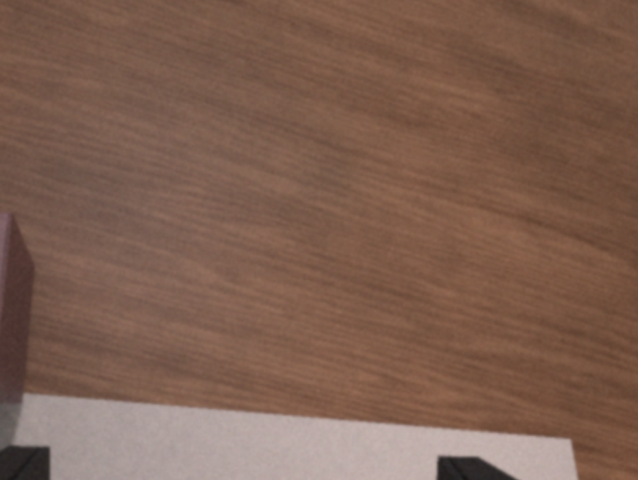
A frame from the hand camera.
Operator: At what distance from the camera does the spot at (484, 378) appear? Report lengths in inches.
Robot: 12 inches from the camera.
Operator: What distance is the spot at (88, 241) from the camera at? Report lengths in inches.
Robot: Close to 10 inches.
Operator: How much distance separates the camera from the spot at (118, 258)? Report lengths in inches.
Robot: It's about 10 inches away.
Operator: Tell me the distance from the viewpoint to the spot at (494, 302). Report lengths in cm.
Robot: I'd say 31 centimeters.
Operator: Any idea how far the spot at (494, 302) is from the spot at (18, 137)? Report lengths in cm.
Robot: Roughly 27 centimeters in a straight line.
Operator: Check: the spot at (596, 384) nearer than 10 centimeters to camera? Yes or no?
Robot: No
